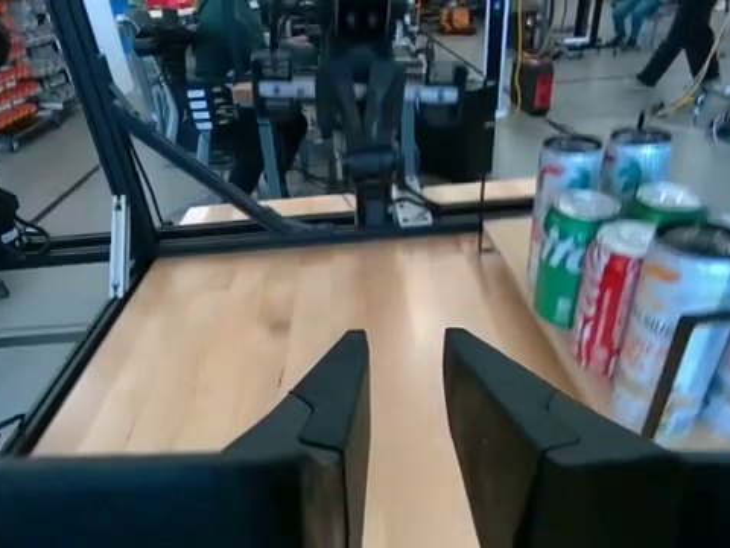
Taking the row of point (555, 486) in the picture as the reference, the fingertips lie above it.
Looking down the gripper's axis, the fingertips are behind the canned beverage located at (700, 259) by 17.8 cm.
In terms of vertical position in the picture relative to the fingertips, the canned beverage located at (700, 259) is further up.
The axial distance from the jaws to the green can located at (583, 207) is 32.2 cm.
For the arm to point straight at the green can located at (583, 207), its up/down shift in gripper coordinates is 4.0 cm down.
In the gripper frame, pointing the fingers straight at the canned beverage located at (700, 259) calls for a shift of 19.3 cm right and 3.8 cm down.
